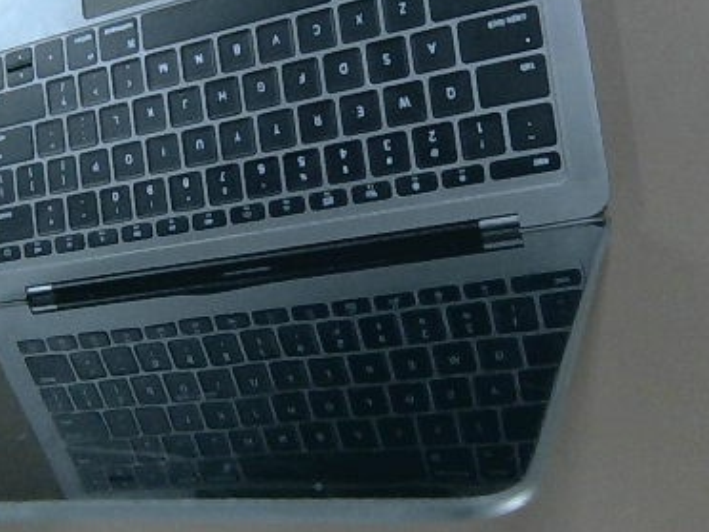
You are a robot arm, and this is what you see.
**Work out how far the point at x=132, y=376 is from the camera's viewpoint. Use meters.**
0.248

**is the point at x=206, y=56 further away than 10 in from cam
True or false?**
True

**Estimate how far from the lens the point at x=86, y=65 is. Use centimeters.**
40.0

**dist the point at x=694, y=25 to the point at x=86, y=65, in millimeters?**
261

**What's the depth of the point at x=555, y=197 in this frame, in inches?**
12.8

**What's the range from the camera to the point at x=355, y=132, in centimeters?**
35.2

